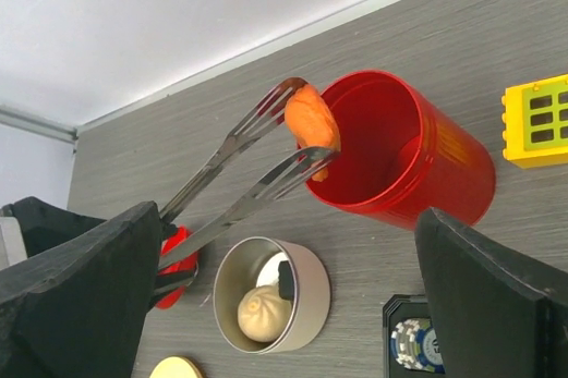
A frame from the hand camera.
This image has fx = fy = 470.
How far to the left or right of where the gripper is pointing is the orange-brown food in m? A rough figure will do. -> right: 0.01
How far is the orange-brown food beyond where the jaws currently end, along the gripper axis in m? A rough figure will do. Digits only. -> 0.11
